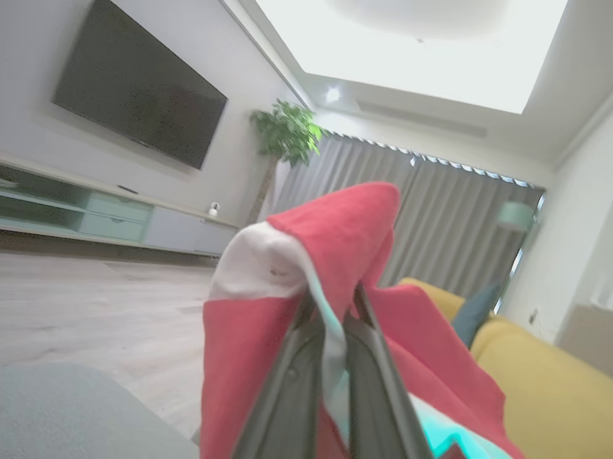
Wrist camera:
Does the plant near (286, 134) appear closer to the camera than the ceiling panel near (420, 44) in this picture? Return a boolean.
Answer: False
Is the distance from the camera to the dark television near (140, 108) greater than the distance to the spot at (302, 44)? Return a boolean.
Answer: False
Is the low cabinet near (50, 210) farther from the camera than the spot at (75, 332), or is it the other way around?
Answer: Of the pair the low cabinet near (50, 210) and the spot at (75, 332), the one farther out is the low cabinet near (50, 210).
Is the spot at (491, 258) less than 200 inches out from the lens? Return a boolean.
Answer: True
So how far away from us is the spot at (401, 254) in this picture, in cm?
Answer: Looking through the camera, the spot at (401, 254) is about 366.0 centimetres away.
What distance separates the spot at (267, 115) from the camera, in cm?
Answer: The distance between the lens and the spot at (267, 115) is 351.8 centimetres.
